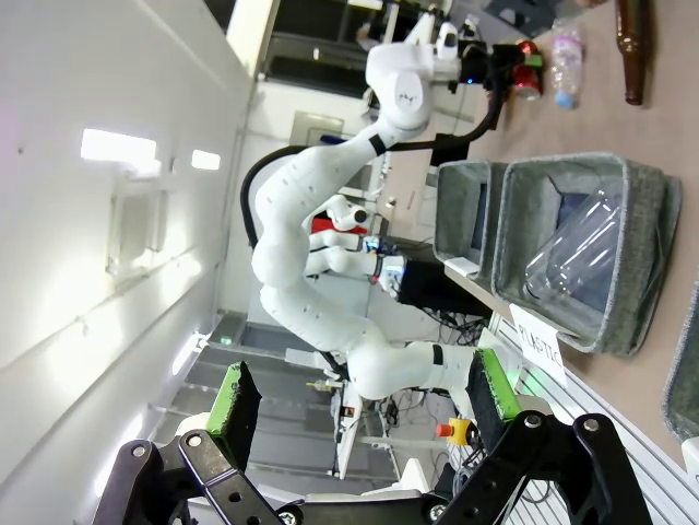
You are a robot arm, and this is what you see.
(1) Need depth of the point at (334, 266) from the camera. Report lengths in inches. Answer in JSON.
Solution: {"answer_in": 74.9}
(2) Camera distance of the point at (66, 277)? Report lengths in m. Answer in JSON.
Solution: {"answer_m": 2.115}
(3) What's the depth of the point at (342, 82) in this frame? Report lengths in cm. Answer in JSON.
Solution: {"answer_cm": 487.0}
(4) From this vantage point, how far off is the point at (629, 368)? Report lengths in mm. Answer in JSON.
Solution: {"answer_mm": 367}
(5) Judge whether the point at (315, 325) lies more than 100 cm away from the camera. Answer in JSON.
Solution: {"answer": false}
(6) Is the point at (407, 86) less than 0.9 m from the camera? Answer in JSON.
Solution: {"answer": true}
